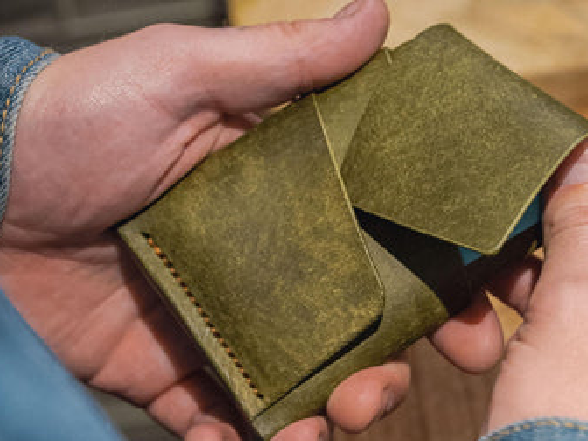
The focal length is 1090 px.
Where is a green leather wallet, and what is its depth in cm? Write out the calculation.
Location: (354, 221)
Endpoints: (189, 333), (539, 91)
Apparent size = √((539 - 189)² + (333 - 91)²) = 426 px
True size ≈ 10.8 cm
Depth = focal length × true size / apparent size = 1090 × 10.8 / 426 = 27.6 cm
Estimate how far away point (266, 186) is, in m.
0.28
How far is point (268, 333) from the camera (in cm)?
27.7
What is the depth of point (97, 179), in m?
0.30
